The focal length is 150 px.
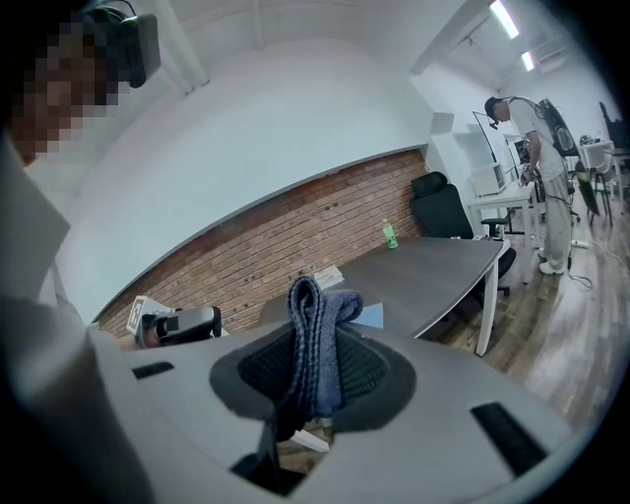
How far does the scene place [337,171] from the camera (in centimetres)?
104.6

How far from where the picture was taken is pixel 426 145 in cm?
99.0

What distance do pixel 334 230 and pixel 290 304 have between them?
1018 mm

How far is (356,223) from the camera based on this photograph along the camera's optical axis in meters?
1.10

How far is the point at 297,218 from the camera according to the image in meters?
1.05

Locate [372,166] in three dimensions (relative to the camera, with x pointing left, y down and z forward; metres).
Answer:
(-0.490, -0.682, 1.070)

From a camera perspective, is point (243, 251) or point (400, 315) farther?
point (243, 251)

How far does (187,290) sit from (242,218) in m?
0.79

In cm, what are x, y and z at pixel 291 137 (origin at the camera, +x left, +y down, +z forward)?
(13.8, -76.0, 85.3)

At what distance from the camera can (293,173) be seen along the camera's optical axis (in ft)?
2.90

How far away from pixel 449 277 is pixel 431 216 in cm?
83.0

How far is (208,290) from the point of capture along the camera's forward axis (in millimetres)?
1029

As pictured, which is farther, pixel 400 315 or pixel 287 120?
pixel 287 120

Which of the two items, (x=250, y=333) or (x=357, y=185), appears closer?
(x=250, y=333)

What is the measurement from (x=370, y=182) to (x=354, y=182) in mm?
137

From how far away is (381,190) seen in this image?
1.10 m

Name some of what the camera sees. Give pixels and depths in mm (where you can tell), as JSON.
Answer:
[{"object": "person", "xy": [536, 137]}, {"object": "folded dark blue cloth", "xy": [318, 345], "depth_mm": 88}]

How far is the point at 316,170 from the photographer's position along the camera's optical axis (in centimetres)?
89.8
